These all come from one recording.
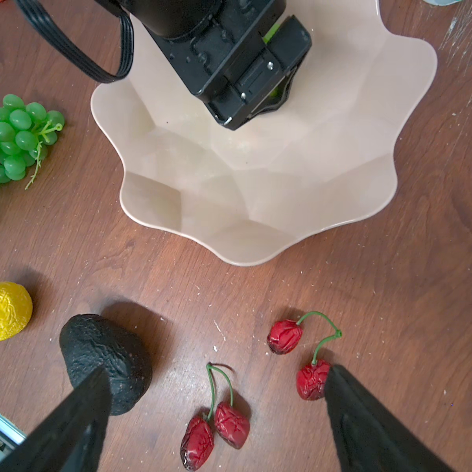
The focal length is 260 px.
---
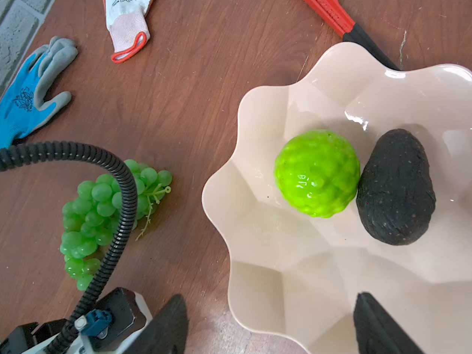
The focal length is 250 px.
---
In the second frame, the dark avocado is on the right.
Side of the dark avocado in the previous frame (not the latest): left.
